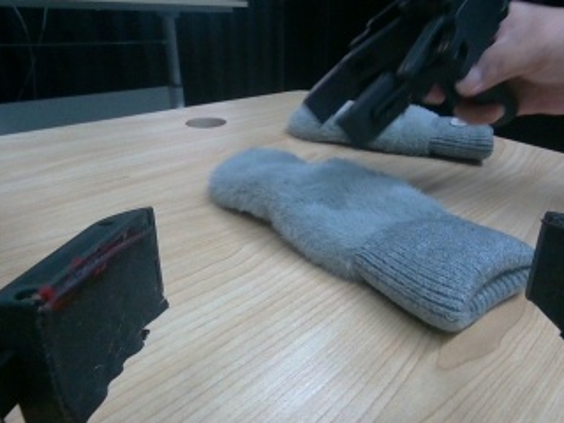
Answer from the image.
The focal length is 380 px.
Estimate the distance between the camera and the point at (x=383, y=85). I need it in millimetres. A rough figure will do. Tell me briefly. Looks like 210 millimeters.
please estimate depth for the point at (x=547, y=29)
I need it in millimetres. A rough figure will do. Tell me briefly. 211 millimeters from the camera.
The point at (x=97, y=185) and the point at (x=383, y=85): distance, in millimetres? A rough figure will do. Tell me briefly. That's roughly 238 millimeters.
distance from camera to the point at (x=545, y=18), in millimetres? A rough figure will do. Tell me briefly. I'd say 212 millimeters.
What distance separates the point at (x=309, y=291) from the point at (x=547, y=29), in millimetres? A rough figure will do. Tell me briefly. Around 204 millimeters, point to point.
